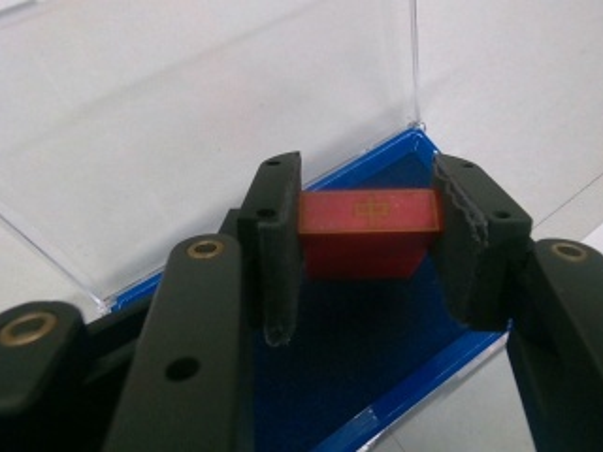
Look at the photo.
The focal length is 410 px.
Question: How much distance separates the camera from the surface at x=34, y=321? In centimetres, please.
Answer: 6.4 centimetres

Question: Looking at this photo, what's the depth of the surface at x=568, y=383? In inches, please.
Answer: 2.2 inches

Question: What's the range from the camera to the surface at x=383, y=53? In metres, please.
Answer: 0.200 metres

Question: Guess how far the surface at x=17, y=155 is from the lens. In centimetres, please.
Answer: 18.5 centimetres

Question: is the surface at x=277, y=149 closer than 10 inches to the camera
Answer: Yes

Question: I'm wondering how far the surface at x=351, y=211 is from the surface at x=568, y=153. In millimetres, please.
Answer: 131 millimetres

